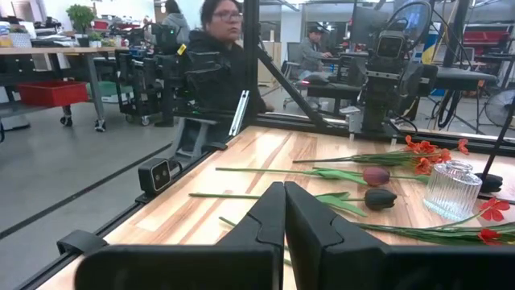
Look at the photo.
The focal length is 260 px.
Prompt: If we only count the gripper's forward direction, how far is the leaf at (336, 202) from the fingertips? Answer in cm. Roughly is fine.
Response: Approximately 26 cm.

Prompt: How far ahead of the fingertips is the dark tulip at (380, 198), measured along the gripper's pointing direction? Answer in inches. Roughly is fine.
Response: About 10 in, forward only.

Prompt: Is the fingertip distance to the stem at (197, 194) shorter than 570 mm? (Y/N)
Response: Y

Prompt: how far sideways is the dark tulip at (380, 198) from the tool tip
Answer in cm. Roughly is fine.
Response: Estimate: 18 cm to the right.

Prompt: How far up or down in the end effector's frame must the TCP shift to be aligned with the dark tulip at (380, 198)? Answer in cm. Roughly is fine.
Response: You'd move 16 cm down.

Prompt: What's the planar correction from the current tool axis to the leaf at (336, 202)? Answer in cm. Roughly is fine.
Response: Shift 11 cm to the right and 17 cm down.

